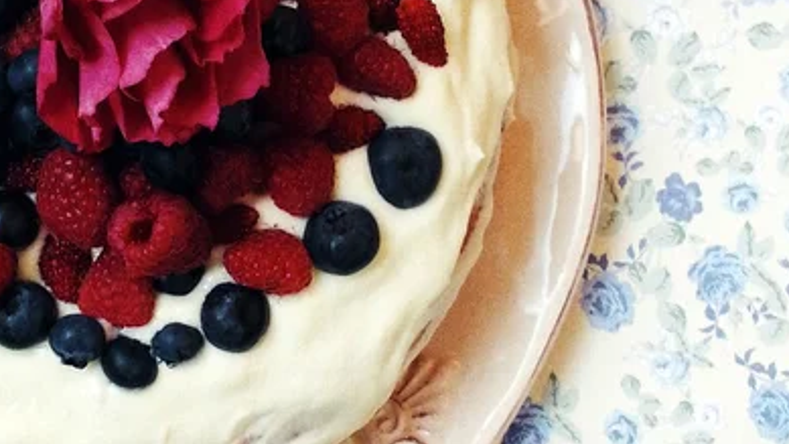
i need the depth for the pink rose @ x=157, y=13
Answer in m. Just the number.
0.397
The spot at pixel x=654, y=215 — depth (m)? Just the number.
0.540
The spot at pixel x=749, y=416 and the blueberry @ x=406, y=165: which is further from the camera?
spot at pixel x=749, y=416
